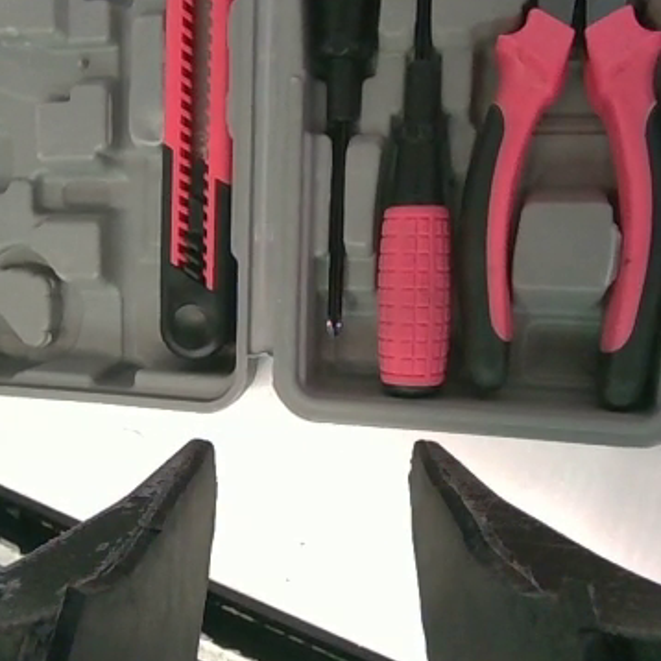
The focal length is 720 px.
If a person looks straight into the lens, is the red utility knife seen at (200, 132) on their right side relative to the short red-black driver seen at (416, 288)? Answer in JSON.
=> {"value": "yes"}
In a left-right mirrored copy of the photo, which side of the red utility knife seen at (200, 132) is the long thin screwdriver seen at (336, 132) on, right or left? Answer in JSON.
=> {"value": "left"}
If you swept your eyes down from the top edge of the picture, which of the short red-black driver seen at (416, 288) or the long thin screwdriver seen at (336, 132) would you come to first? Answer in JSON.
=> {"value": "the long thin screwdriver"}
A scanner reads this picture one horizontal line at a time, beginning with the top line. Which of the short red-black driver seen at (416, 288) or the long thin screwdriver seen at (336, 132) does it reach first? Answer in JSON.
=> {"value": "the long thin screwdriver"}
